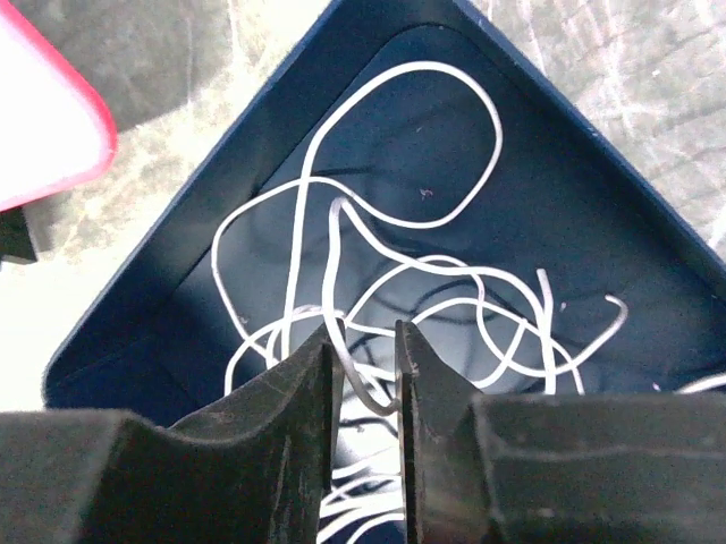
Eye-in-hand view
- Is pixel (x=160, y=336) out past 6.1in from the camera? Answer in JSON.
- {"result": true}
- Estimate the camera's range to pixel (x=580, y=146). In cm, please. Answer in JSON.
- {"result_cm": 15.2}
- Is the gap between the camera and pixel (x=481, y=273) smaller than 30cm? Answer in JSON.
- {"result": true}
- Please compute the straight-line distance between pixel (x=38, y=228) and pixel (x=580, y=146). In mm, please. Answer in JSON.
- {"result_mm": 230}
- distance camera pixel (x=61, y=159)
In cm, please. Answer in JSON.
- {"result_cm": 16.6}
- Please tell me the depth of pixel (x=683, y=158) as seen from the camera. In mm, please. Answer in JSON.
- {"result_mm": 153}
